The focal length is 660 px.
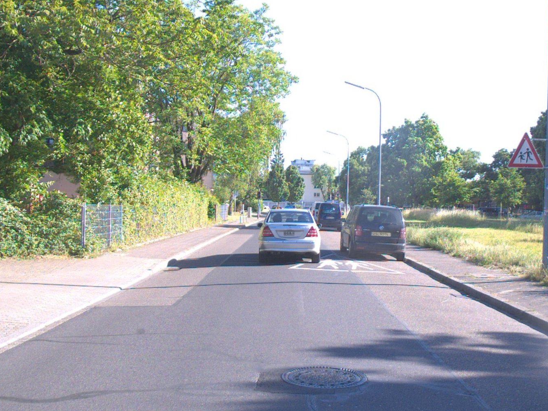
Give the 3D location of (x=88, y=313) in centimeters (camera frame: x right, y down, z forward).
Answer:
(-278, 155, 991)

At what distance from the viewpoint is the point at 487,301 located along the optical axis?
12.1 m

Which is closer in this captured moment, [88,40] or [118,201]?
[88,40]

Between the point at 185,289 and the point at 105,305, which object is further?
the point at 185,289

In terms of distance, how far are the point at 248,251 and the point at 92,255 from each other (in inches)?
241

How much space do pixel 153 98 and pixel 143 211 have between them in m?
16.0

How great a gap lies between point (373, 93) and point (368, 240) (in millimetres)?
23167

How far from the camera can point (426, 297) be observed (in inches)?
470

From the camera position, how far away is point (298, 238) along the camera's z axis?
16802mm

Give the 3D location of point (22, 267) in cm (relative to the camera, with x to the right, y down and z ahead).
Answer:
(-580, 135, 1530)

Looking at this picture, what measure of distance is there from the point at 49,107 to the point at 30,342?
38.0ft

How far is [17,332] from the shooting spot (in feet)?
27.9

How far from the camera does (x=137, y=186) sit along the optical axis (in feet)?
77.8

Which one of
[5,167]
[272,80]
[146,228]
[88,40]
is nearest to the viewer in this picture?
[88,40]

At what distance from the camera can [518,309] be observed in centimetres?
1055

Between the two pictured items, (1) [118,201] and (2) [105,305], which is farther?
(1) [118,201]

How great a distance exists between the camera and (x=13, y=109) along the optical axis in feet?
48.6

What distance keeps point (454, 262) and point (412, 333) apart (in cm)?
1104

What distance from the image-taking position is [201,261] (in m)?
19.2

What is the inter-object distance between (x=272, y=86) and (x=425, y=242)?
18.4 metres

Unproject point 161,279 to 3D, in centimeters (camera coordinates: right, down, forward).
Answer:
(-253, 158, 1483)

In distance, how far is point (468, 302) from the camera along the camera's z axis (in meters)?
11.7

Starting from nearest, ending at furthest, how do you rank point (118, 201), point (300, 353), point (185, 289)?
point (300, 353) → point (185, 289) → point (118, 201)
